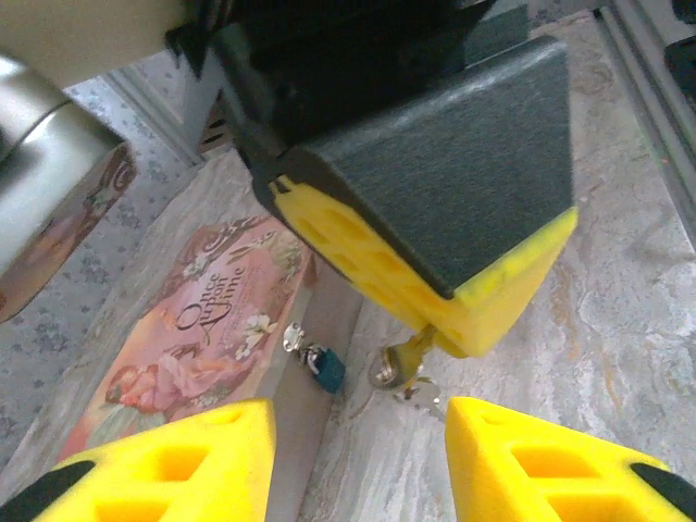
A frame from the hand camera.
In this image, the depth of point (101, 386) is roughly 14 inches.
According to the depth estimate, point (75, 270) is 25 inches from the camera.
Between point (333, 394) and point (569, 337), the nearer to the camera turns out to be point (569, 337).
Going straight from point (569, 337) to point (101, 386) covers 14 inches.
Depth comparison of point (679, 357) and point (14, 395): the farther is point (14, 395).
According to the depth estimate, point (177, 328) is 14 inches from the camera.
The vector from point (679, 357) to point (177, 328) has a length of 14 inches.
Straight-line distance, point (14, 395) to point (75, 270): 7 inches.
